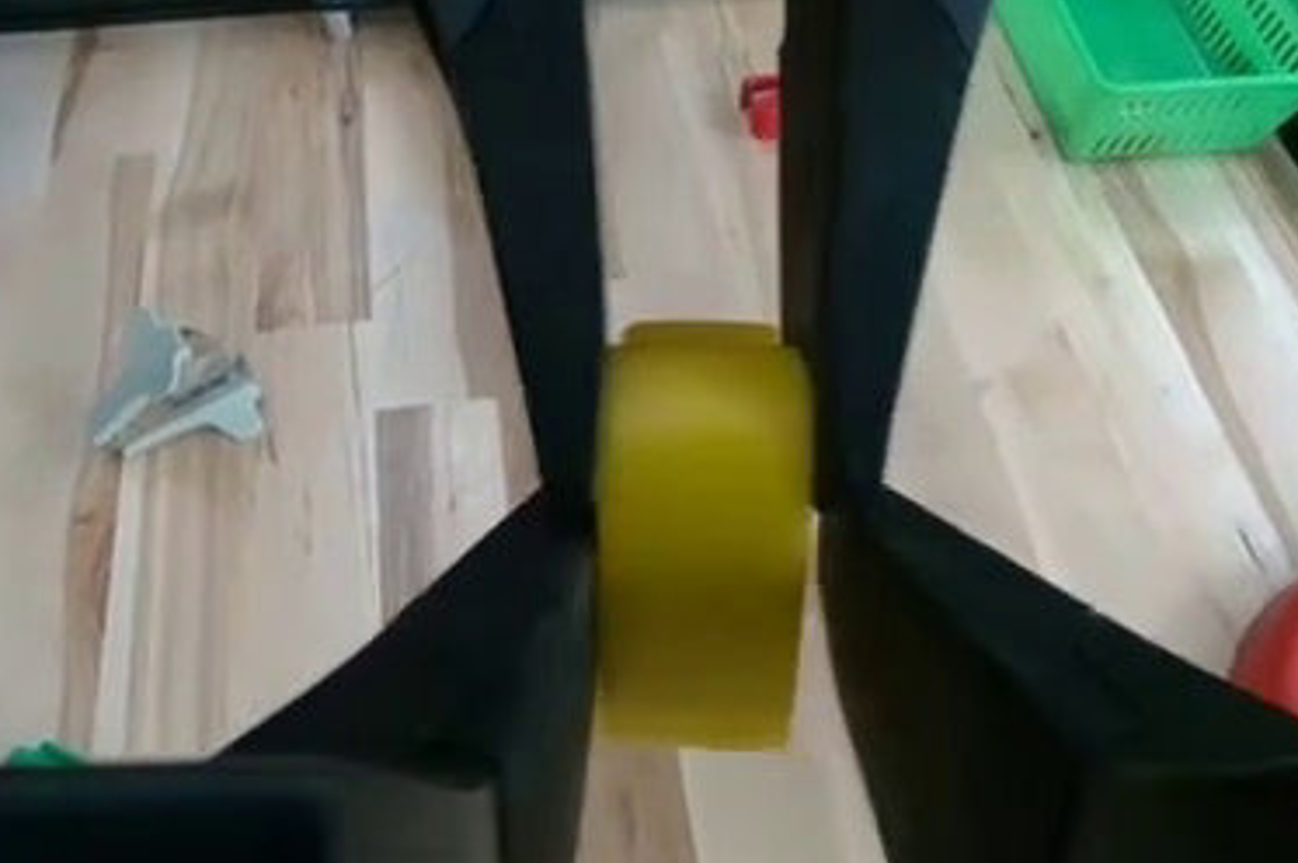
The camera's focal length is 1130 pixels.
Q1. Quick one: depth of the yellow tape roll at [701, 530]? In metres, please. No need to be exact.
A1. 0.09 metres, roughly.

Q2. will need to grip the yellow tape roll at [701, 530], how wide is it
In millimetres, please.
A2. 18 millimetres or so.

